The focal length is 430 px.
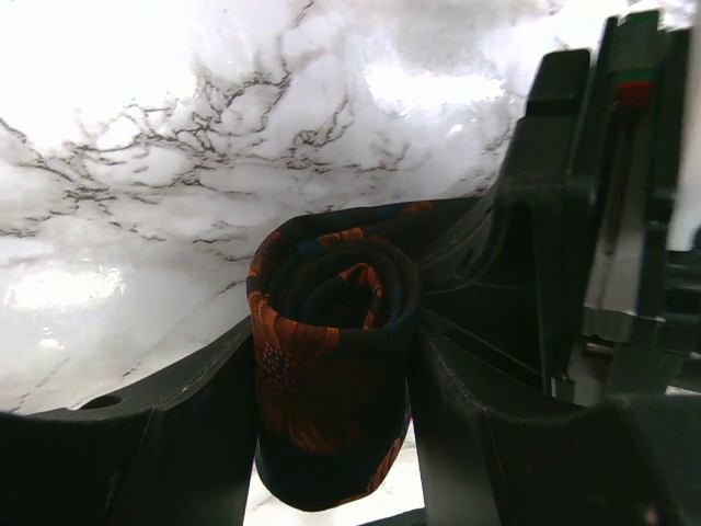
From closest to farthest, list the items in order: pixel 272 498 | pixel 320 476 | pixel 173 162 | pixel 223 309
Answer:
pixel 320 476
pixel 173 162
pixel 223 309
pixel 272 498

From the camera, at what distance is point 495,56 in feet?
0.60

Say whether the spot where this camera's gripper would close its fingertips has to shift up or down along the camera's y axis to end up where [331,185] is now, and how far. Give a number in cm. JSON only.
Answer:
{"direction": "up", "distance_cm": 5.2}

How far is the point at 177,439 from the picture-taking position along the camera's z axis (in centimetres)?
7.2

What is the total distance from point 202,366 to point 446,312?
0.253 ft

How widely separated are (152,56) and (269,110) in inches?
1.64

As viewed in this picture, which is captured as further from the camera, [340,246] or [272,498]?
[272,498]

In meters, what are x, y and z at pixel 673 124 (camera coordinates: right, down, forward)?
(0.057, -0.026, 0.076)

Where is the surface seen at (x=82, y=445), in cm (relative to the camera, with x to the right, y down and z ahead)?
(-3.0, 2.0, 4.8)

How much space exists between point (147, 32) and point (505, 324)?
0.15 meters

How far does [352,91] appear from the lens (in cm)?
16.7

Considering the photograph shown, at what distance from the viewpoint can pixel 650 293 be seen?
69mm

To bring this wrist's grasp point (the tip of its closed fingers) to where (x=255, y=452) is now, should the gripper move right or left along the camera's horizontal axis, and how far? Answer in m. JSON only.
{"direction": "left", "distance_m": 0.024}

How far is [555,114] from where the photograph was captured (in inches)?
3.52

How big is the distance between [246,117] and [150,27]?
0.04 meters

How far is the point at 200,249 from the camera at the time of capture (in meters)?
0.17

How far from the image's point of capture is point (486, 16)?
0.18 meters

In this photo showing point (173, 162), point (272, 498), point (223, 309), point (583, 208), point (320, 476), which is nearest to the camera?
point (583, 208)

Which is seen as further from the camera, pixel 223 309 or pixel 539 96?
pixel 223 309

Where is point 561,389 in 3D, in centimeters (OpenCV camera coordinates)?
(5.3, 3.1, 10.9)

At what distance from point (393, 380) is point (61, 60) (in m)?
0.14

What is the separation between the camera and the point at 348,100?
16.8 centimetres

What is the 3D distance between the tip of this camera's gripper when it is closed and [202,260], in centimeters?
5.9

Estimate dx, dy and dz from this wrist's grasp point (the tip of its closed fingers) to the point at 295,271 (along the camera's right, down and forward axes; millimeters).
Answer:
(-14, -18, 2)

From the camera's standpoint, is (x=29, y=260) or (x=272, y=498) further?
(x=272, y=498)

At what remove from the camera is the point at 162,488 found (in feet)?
0.22

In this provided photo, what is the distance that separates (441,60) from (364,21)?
3.6 centimetres
